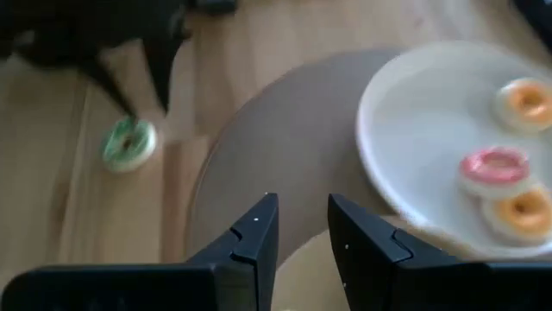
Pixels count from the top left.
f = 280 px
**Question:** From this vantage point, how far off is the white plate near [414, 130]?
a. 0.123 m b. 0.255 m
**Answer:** b

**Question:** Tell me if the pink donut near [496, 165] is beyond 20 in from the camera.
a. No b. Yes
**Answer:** a

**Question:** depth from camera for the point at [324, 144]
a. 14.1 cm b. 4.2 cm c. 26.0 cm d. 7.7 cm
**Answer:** c

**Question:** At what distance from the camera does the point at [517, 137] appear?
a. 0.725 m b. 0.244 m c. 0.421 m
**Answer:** b

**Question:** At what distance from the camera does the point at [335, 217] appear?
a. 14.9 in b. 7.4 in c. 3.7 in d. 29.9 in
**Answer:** c

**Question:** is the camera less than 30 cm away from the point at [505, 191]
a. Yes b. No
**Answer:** a

